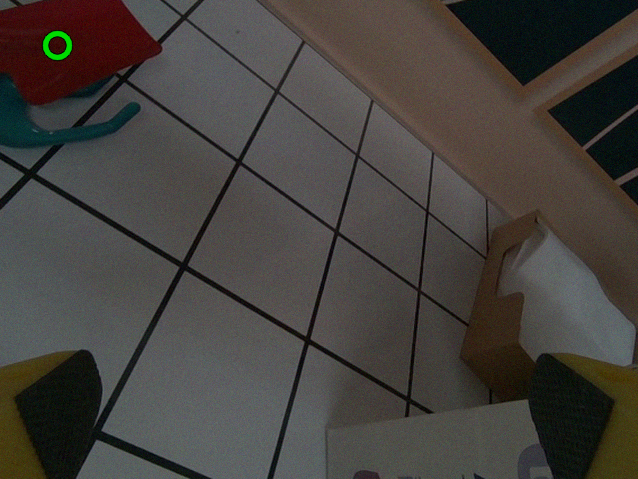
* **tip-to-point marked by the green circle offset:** left 0.153 m, up 0.043 m, forward 0.212 m
